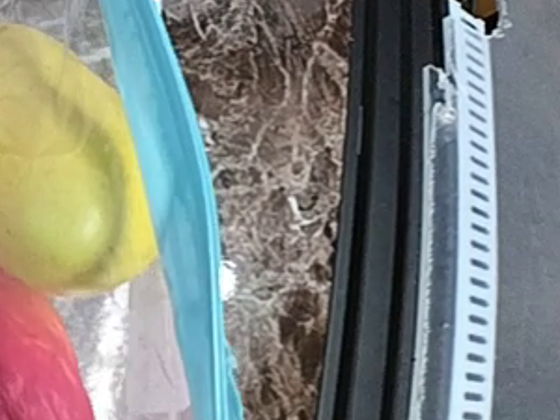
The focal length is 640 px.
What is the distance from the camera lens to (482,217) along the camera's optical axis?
0.375 m

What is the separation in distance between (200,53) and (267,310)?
4.60 inches

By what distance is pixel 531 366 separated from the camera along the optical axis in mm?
374

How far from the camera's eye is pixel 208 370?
3.89 inches

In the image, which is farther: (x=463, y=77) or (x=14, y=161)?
(x=463, y=77)

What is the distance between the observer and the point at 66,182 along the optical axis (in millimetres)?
137

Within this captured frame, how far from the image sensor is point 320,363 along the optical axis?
27.9 centimetres

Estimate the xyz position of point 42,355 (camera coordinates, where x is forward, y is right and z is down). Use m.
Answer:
(0.145, -0.056, 0.036)

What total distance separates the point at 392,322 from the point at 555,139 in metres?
0.239

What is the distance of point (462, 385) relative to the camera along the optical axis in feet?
1.087

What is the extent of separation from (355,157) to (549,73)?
0.841 feet

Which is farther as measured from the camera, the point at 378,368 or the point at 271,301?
the point at 378,368

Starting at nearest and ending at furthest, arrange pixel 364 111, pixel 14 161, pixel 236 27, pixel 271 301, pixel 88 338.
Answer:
pixel 14 161 → pixel 88 338 → pixel 271 301 → pixel 236 27 → pixel 364 111

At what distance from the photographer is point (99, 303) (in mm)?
217

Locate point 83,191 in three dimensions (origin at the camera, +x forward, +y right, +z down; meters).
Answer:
(0.138, -0.044, -0.004)

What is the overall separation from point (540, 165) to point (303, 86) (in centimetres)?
21.6

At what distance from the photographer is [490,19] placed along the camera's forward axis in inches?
17.47

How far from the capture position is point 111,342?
0.216 m

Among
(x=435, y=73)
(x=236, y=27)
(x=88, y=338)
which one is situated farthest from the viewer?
(x=435, y=73)

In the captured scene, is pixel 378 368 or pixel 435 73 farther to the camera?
pixel 435 73

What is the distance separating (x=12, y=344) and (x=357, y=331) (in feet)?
0.605

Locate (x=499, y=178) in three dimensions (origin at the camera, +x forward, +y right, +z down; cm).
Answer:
(39.6, 14.1, -1.8)

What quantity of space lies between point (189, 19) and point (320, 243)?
118 mm
